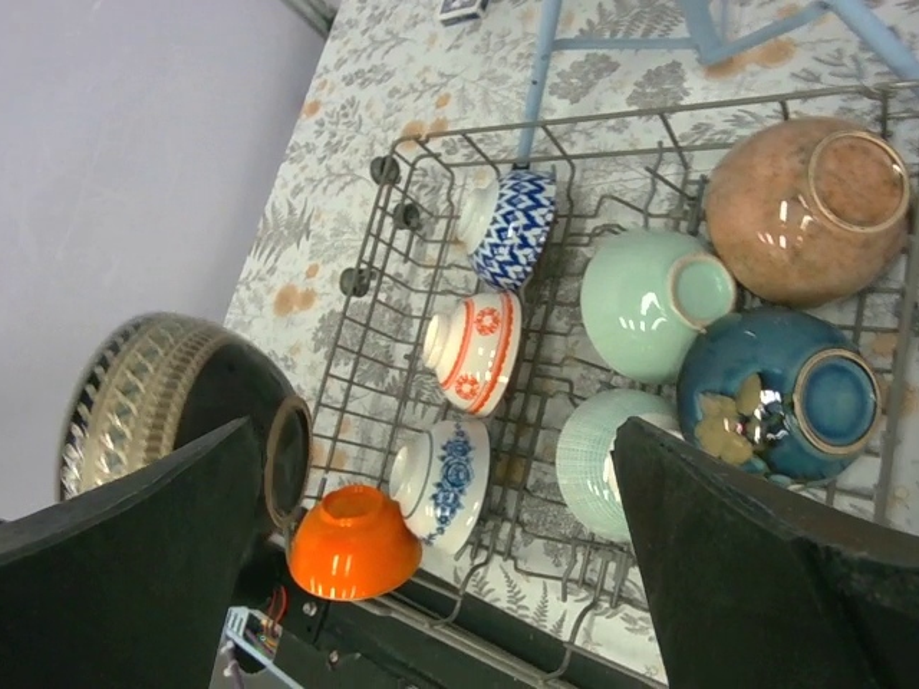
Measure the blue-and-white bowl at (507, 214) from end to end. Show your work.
True size ≈ 10.2 cm
Edges: (488, 285), (519, 170)
Apparent size = √((519 - 488)² + (285 - 170)²) = 119 px
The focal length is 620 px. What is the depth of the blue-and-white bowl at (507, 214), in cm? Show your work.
Distance = focal length · true size / apparent size = 620 · 10.2 / 119 = 53.1 cm
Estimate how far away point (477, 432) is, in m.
0.508
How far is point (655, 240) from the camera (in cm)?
44.2
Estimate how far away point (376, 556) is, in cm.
51.5
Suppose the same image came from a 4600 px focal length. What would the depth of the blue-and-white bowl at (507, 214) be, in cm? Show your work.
Distance = focal length · true size / apparent size = 4600 · 10.2 / 119 = 394.3 cm
